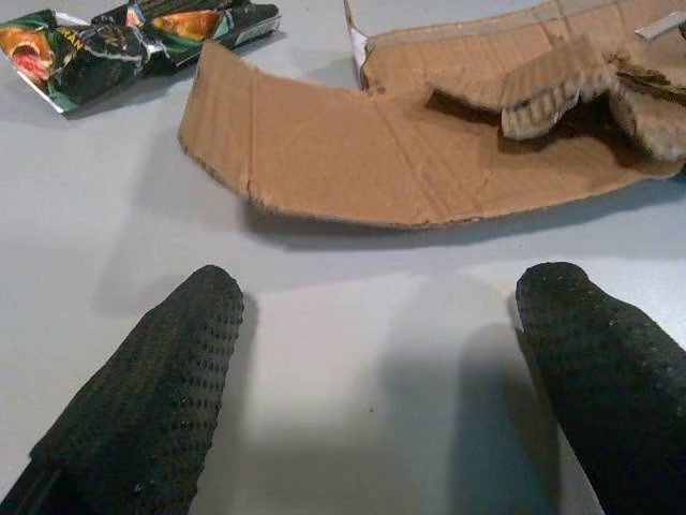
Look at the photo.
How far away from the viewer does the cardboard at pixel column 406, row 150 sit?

Around 15 cm.

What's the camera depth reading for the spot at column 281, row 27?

Roughly 25 cm from the viewpoint.

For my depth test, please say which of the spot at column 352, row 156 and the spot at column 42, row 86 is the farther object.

The spot at column 42, row 86, by depth.

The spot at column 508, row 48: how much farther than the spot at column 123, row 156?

By about 5 cm.

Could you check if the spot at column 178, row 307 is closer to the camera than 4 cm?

no

